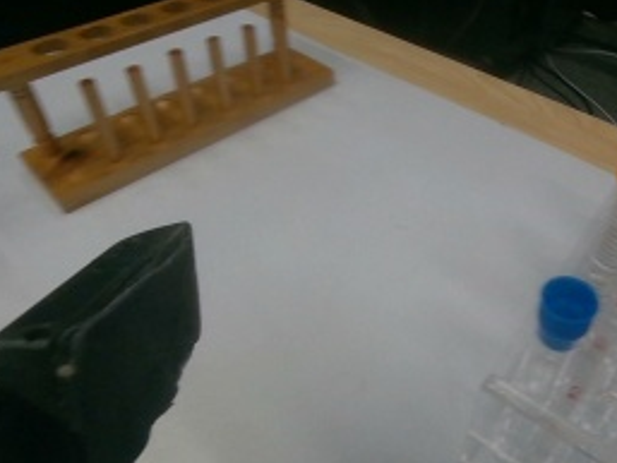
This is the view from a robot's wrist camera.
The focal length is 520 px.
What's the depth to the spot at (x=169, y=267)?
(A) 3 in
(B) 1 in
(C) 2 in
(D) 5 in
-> (A) 3 in
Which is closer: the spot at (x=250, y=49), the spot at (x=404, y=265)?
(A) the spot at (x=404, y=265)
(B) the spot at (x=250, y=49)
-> (A) the spot at (x=404, y=265)
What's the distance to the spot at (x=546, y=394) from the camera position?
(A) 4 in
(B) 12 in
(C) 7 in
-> (C) 7 in
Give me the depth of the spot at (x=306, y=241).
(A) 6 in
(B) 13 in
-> (B) 13 in
